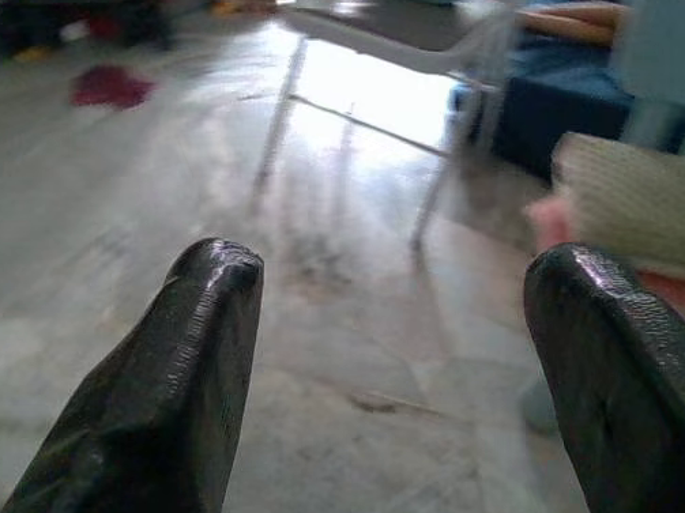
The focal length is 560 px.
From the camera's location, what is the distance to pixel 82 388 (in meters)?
0.067

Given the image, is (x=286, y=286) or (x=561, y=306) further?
(x=286, y=286)

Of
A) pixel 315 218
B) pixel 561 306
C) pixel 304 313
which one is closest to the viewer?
pixel 561 306

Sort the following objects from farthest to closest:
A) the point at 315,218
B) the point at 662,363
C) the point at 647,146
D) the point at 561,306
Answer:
the point at 315,218 → the point at 647,146 → the point at 561,306 → the point at 662,363

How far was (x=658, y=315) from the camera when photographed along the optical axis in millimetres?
71

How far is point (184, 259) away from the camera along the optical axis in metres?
0.090

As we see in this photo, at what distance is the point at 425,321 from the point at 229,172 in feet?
1.961

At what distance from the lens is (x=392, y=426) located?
2.977 ft

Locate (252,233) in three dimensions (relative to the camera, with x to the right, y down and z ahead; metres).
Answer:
(-0.189, -0.049, 1.185)

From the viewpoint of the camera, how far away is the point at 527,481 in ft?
2.833

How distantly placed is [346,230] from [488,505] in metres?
0.603

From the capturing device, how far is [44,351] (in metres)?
0.961

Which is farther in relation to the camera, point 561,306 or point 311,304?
point 311,304

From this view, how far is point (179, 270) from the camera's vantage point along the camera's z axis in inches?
3.28

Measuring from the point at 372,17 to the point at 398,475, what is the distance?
0.782m

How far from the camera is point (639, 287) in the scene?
7.6cm

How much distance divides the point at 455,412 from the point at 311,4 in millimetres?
770

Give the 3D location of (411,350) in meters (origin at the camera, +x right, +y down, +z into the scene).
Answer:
(0.126, 0.169, 1.006)

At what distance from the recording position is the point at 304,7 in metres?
1.004

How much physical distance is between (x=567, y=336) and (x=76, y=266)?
3.788 ft

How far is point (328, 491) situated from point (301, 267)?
442 mm

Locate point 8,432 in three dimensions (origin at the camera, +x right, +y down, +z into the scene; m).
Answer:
(-0.511, 0.269, 0.872)

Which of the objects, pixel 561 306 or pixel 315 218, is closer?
pixel 561 306
